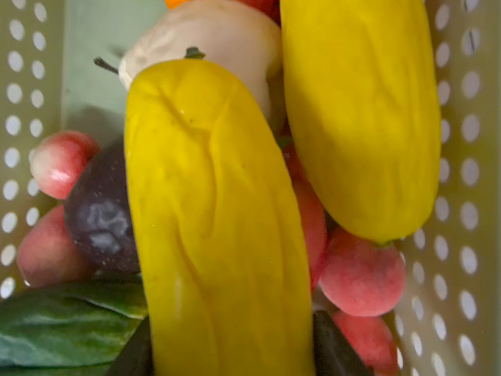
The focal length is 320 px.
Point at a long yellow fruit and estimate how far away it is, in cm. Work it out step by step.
Location: (215, 213)
Edges: (141, 268), (304, 246)
Size in the image = sqrt((304 - 141)^2 + (268 - 246)^2) = 164 px
Real size ≈ 4.0 cm
Distance = focal length * real size / size in the image = 320 * 4.0 / 164 = 7.8 cm
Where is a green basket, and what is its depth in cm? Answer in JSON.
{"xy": [22, 4], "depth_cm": 16.3}
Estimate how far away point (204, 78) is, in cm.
8.6
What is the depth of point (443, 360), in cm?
12.8
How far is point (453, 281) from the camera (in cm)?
12.6
